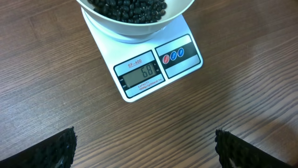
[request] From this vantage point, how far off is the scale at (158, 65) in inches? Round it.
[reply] 10 inches
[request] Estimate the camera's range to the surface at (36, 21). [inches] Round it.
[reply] 9 inches
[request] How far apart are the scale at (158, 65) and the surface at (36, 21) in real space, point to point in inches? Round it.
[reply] 8 inches
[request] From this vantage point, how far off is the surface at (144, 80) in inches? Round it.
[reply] 9 inches
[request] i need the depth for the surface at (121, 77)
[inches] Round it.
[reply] 9 inches
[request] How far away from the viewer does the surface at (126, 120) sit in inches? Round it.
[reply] 10 inches
